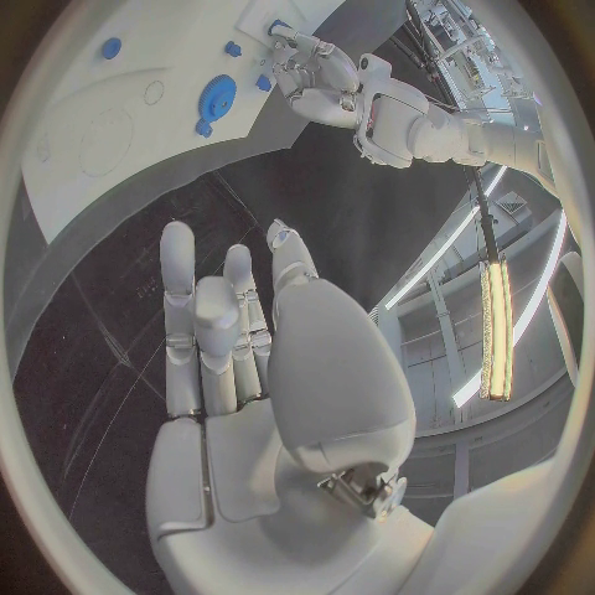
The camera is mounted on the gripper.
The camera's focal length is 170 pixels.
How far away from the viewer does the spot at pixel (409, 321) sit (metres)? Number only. 2.48
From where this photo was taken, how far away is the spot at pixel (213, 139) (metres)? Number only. 0.23
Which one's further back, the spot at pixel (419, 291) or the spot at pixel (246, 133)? spot at pixel (419, 291)
